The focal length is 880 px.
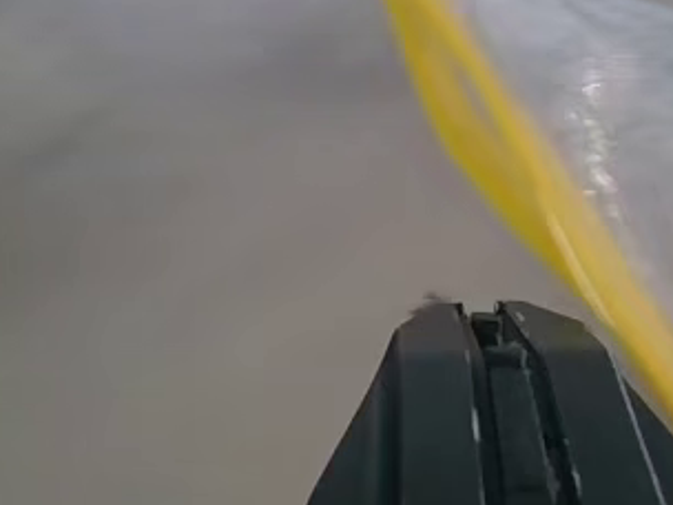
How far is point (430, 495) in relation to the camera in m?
0.064

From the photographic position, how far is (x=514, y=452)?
0.224 ft

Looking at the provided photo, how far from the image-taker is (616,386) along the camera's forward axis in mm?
74

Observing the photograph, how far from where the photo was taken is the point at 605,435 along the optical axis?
0.068 m

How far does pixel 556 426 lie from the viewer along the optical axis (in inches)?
2.76
